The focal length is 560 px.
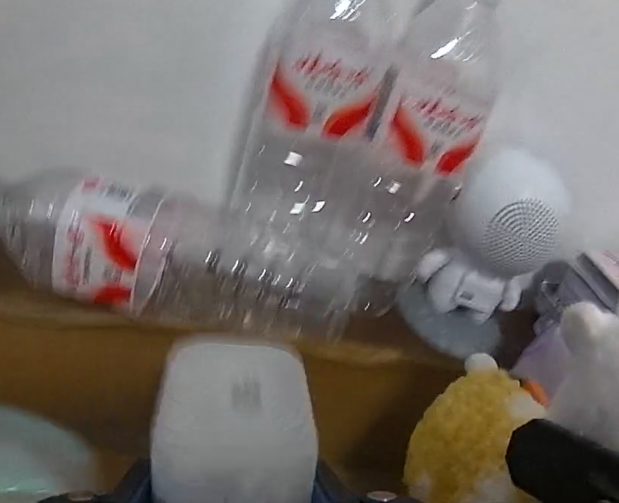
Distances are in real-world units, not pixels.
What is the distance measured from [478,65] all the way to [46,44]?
0.245m

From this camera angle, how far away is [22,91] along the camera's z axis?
303 mm

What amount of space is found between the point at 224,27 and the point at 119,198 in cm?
11.9

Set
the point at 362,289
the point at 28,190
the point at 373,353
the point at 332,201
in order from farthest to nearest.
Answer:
1. the point at 362,289
2. the point at 332,201
3. the point at 28,190
4. the point at 373,353

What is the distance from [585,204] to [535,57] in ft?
0.421

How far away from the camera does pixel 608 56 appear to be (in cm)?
33.7

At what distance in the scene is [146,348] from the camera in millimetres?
192

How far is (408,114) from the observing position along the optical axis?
0.289 metres

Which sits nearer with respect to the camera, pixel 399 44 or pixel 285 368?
pixel 285 368

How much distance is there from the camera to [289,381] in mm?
129

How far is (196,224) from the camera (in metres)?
0.273

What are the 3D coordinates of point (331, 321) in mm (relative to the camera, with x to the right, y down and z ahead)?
(11, 34, 273)

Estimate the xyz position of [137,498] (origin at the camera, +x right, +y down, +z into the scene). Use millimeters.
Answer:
(-34, 49, 101)

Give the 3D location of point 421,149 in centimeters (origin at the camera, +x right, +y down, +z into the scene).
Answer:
(6.1, -5.5, 29.6)

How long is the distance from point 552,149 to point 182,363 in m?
0.334

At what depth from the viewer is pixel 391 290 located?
371mm

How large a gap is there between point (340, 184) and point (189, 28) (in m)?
0.125

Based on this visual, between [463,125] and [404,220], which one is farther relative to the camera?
[404,220]

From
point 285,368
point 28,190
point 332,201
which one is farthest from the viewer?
point 332,201

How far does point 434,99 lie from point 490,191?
68mm

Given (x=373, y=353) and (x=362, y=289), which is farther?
(x=362, y=289)

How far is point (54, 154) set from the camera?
0.329 meters

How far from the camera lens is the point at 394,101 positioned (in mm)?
288
